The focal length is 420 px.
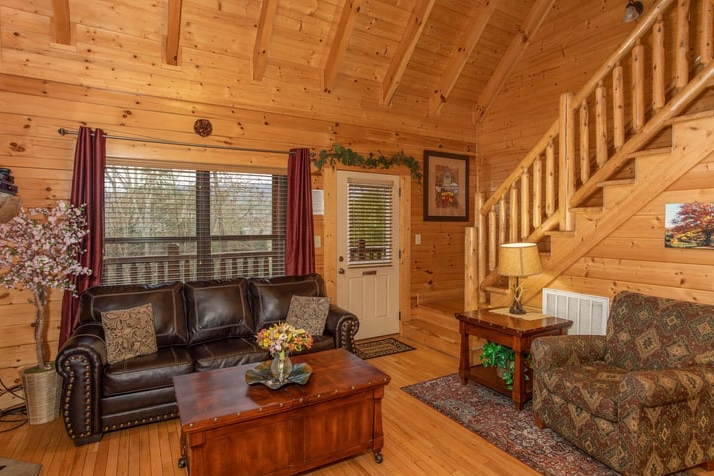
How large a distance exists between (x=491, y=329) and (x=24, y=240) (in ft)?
12.0

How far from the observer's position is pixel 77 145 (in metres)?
3.66

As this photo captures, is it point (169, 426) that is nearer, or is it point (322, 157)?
point (169, 426)

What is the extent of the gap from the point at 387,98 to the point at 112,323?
388 cm

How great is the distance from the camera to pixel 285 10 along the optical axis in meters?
4.30

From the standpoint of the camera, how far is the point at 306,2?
433cm

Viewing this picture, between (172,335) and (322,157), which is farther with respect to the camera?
(322,157)

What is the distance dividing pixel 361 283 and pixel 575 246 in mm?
2528

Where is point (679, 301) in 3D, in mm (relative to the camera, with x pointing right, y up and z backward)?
(2150, -423, -2814)

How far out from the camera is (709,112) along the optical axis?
286cm

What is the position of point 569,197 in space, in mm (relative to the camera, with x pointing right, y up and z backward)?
(1843, 352, -3658)

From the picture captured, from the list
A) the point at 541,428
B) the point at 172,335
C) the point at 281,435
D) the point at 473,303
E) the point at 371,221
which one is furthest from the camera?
the point at 371,221

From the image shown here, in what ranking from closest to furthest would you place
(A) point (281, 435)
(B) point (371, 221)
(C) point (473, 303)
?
1. (A) point (281, 435)
2. (C) point (473, 303)
3. (B) point (371, 221)

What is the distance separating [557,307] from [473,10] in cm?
365

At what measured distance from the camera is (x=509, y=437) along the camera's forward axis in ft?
9.58

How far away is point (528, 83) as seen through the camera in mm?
5574

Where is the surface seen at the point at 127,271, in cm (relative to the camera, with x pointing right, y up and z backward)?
(-217, -32, -401)

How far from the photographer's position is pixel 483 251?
174 inches

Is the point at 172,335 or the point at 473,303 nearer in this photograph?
the point at 172,335

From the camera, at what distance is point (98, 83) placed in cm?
383

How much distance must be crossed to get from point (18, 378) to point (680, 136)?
5.52 meters

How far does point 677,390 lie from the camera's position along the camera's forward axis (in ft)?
7.53

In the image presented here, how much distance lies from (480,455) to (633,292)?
169 cm
